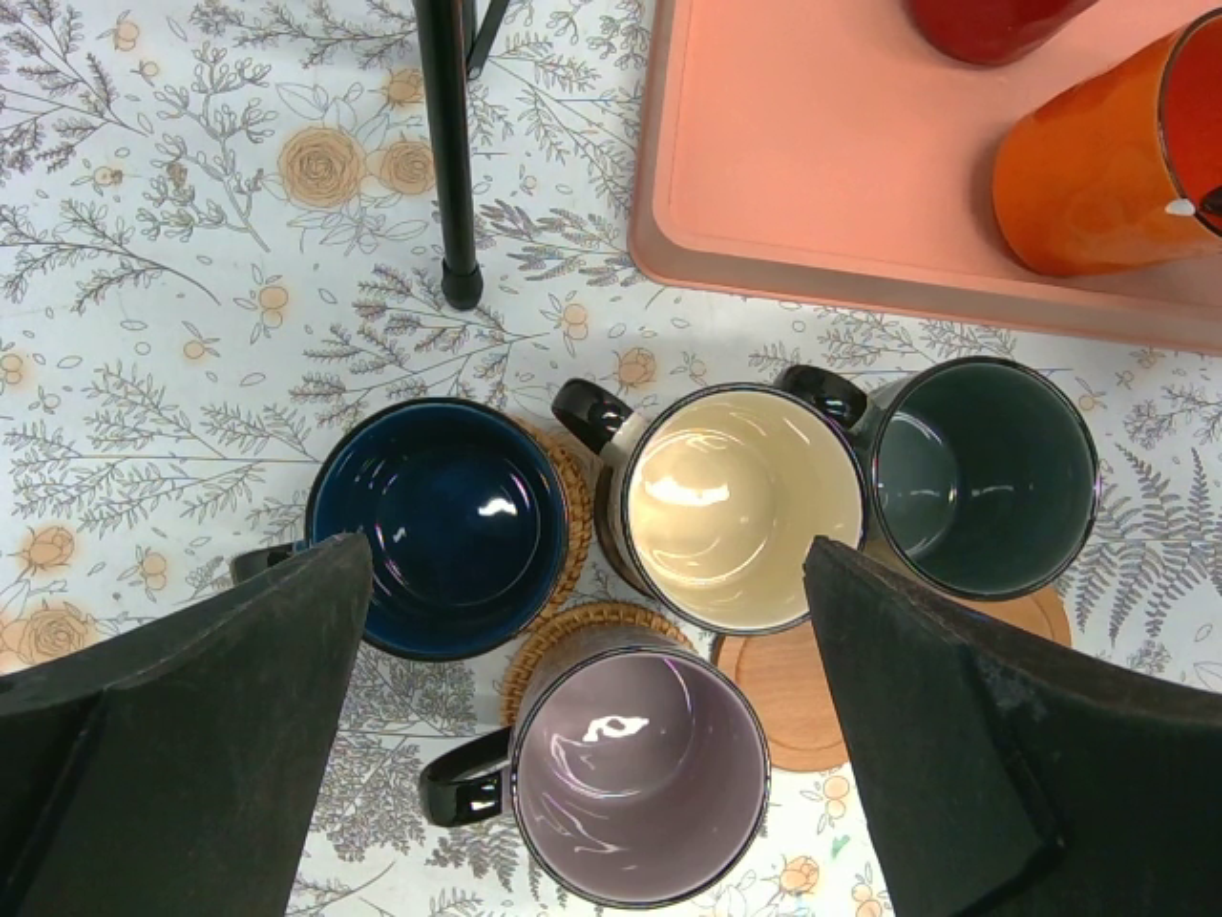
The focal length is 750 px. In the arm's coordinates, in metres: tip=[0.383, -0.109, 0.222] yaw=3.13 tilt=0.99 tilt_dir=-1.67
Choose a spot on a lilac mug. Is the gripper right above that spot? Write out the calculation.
Lilac mug: pixel (631, 765)
Going straight down, the gripper lands at: (551, 552)
Gap right in the picture: about 0.042 m
Gap up in the picture: about -0.095 m
Picture right, in the arm's axes = (cos(yaw), sin(yaw)) = (cos(3.13), sin(3.13)) = (-1.000, 0.012)
Picture up, in the arm's axes = (-sin(yaw), cos(yaw)) = (-0.012, -1.000)
Move = gap right * picture right + gap up * picture up = 0.042 * (-1.000, 0.012) + (-0.095) * (-0.012, -1.000) = (-0.041, 0.096) m
Goal = tip + move = (0.383, -0.109) + (-0.041, 0.096) = (0.342, -0.013) m
Length of the move = sqrt((-0.041)^2 + 0.096^2) = 0.104 m
Lined up (within 0.02 m)? 0.104 >= 0.02, so no
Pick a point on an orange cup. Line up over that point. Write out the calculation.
Orange cup: pixel (1096, 176)
Going straight down, the gripper lands at: (551, 552)
Gap right in the picture: about 0.215 m
Gap up in the picture: about 0.149 m
Picture right, in the arm's axes = (cos(yaw), sin(yaw)) = (cos(3.13), sin(3.13)) = (-1.000, 0.012)
Picture up, in the arm's axes = (-sin(yaw), cos(yaw)) = (-0.012, -1.000)
Move = gap right * picture right + gap up * picture up = 0.215 * (-1.000, 0.012) + 0.149 * (-0.012, -1.000) = (-0.217, -0.146) m
Goal = tip + move = (0.383, -0.109) + (-0.217, -0.146) = (0.166, -0.255) m
Length of the move = sqrt((-0.217)^2 + (-0.146)^2) = 0.262 m
Lined up to begin with (within 0.02 m)? 0.262 >= 0.02, so no
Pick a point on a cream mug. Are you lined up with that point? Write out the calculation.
Cream mug: pixel (728, 482)
Going straight down, the gripper lands at: (551, 552)
Gap right in the picture: about 0.085 m
Gap up in the picture: about 0.031 m
Picture right, in the arm's axes = (cos(yaw), sin(yaw)) = (cos(3.13), sin(3.13)) = (-1.000, 0.012)
Picture up, in the arm's axes = (-sin(yaw), cos(yaw)) = (-0.012, -1.000)
Move = gap right * picture right + gap up * picture up = 0.085 * (-1.000, 0.012) + 0.031 * (-0.012, -1.000) = (-0.085, -0.030) m
Goal = tip + move = (0.383, -0.109) + (-0.085, -0.030) = (0.298, -0.139) m
Length of the move = sqrt((-0.085)^2 + (-0.030)^2) = 0.090 m
Lined up (within 0.02 m)? 0.090 >= 0.02, so no
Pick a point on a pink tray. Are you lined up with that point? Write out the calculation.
Pink tray: pixel (816, 167)
Going straight down, the gripper lands at: (551, 552)
Gap right in the picture: about 0.130 m
Gap up in the picture: about 0.183 m
Picture right, in the arm's axes = (cos(yaw), sin(yaw)) = (cos(3.13), sin(3.13)) = (-1.000, 0.012)
Picture up, in the arm's axes = (-sin(yaw), cos(yaw)) = (-0.012, -1.000)
Move = gap right * picture right + gap up * picture up = 0.130 * (-1.000, 0.012) + 0.183 * (-0.012, -1.000) = (-0.132, -0.181) m
Goal = tip + move = (0.383, -0.109) + (-0.132, -0.181) = (0.251, -0.290) m
Length of the move = sqrt((-0.132)^2 + (-0.181)^2) = 0.224 m
Lined up (within 0.02 m)? 0.224 >= 0.02, so no
